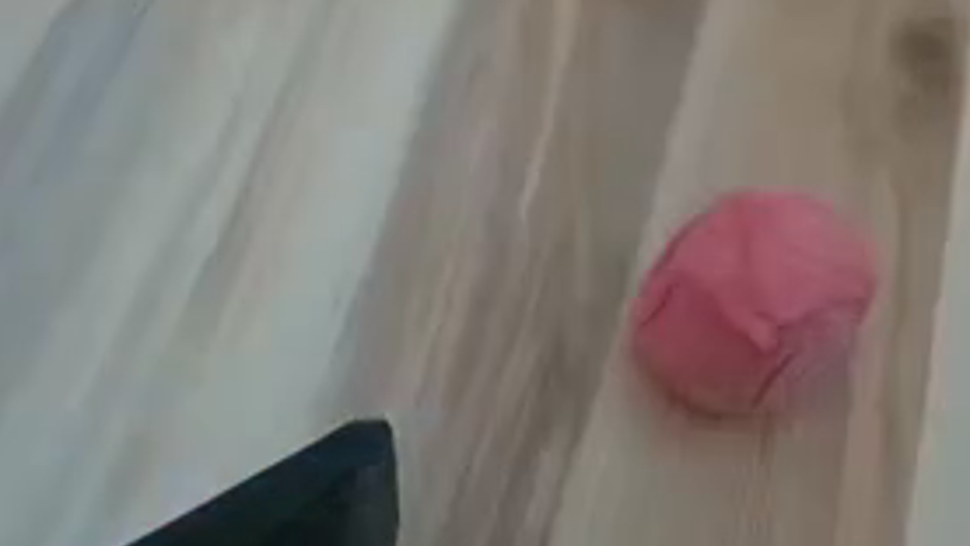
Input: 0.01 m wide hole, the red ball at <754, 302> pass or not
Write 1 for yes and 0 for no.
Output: 0
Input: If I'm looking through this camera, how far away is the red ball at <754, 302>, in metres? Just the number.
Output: 0.13
